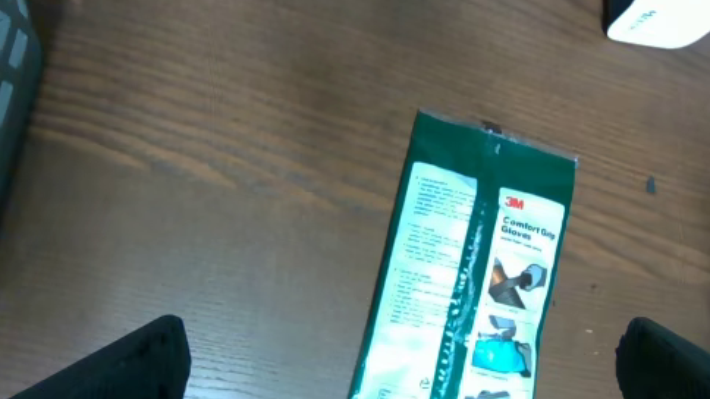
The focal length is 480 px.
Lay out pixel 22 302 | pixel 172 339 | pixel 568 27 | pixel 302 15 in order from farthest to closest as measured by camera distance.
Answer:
pixel 568 27 > pixel 302 15 > pixel 22 302 > pixel 172 339

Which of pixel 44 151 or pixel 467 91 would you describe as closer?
pixel 44 151

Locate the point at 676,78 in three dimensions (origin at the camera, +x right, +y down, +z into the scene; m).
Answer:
(0.297, -0.111, 0.405)

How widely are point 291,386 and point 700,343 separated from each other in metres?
0.340

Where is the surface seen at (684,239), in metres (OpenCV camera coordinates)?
(0.287, 0.036, 0.390)

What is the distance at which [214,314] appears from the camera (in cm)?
33.6

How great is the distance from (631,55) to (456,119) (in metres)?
0.183

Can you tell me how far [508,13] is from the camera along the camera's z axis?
388mm

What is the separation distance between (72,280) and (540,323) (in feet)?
1.074

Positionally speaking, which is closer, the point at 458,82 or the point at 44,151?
the point at 44,151

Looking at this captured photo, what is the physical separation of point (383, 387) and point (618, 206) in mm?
243

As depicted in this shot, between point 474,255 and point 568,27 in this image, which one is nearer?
point 474,255

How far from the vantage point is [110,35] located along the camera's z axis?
345 millimetres

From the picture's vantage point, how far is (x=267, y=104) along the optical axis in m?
0.355

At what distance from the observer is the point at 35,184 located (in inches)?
12.98

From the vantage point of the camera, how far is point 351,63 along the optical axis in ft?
1.200

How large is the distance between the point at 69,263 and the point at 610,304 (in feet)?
1.309

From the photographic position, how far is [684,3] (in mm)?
347

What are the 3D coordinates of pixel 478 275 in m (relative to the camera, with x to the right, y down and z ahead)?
(0.092, 0.056, 0.348)

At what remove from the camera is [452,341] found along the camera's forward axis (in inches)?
13.46

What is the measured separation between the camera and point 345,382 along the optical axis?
343 millimetres

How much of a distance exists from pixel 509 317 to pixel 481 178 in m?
0.106

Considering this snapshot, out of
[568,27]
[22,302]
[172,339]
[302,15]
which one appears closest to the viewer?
[172,339]
